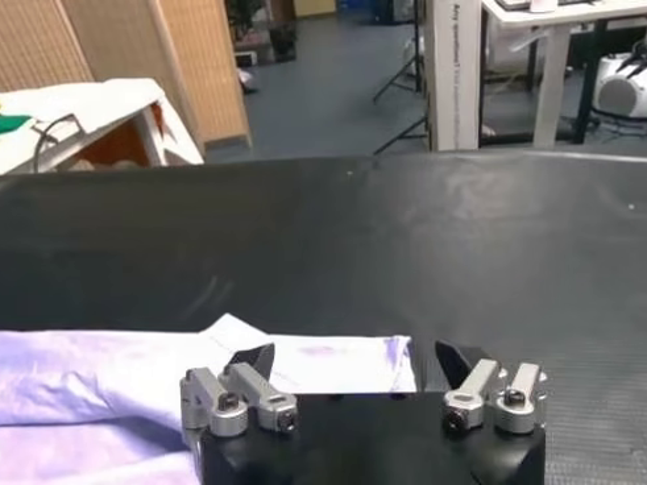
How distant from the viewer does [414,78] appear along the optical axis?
3465 millimetres

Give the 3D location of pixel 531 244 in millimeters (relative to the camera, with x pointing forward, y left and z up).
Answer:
(364, -178, -2)

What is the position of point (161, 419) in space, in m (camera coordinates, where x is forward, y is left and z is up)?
(0.262, 0.098, -0.107)

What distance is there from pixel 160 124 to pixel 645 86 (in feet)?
7.598

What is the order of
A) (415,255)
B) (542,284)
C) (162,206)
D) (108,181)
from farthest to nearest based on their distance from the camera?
(108,181) → (162,206) → (415,255) → (542,284)

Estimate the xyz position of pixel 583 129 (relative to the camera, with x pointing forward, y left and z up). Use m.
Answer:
(2.060, -1.259, 0.545)

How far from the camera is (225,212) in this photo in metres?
0.493

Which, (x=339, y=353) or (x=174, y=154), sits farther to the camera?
(x=174, y=154)

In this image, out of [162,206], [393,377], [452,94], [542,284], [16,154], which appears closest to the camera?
[393,377]

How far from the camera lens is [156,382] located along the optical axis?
0.915ft

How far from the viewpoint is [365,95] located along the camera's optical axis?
3.309 metres

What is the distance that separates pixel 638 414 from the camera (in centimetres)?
23.3

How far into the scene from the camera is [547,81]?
4.098 feet

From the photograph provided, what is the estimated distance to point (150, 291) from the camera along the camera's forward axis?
39.6cm

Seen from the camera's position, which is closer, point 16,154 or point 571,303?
point 571,303

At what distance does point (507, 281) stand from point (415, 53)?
10.746 feet

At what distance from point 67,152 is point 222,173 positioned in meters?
0.552

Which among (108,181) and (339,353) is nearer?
(339,353)

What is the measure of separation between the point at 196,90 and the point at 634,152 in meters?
2.324

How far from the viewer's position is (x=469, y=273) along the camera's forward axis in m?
0.348

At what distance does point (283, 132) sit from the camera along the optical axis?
2.930 metres

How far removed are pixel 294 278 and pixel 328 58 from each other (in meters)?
4.479

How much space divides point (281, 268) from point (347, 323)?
0.097m
